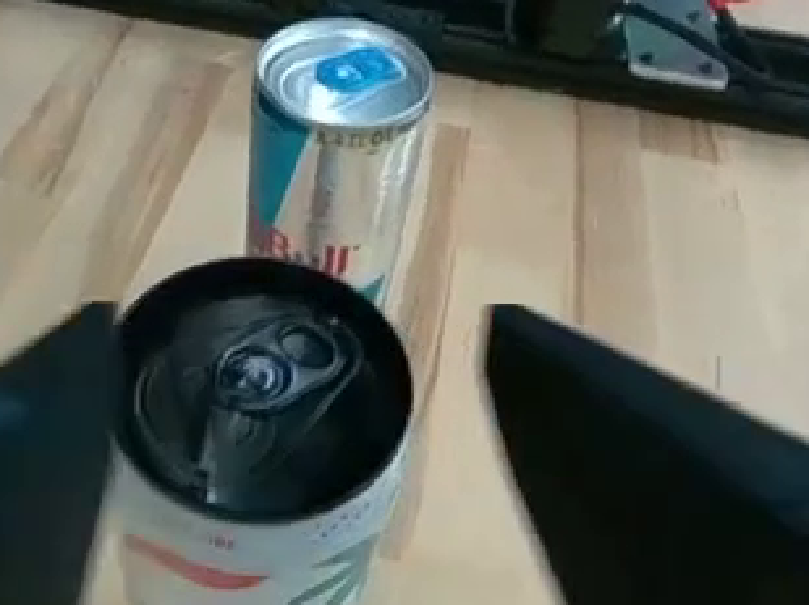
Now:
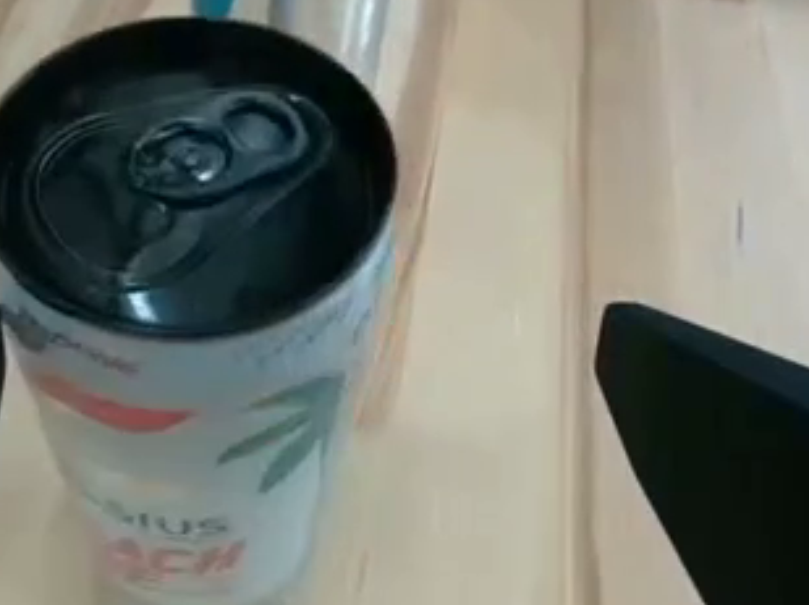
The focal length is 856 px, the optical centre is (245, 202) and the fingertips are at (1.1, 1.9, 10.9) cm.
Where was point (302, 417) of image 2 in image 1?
[347, 571]
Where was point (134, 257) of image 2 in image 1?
[219, 455]
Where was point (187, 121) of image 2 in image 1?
[256, 345]
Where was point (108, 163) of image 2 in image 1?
[200, 378]
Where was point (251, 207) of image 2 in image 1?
[306, 416]
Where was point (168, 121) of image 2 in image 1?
[242, 344]
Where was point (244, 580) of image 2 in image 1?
out of view
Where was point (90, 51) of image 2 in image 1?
[183, 283]
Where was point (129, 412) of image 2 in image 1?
[214, 574]
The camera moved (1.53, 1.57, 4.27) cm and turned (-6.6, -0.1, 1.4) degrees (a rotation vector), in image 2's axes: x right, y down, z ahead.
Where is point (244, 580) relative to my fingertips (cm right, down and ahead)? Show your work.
Same point in image 1: out of view, so can't triangulate
Depth: about 15.7 cm
Right of the camera = (x - centre x) * depth / focal length = (244 - 245) * 15.7 / 856 = 0.0 cm
Down from the camera = (y - centre y) * depth / focal length = (580 - 202) * 15.7 / 856 = 6.9 cm
From the fingertips = (right, down, depth) - fingertips = (0.0, 6.9, 15.7) - (1.1, 1.9, 10.9) = (-1.1, 5.0, 4.8) cm
Would the fingertips close on that exact spot? no
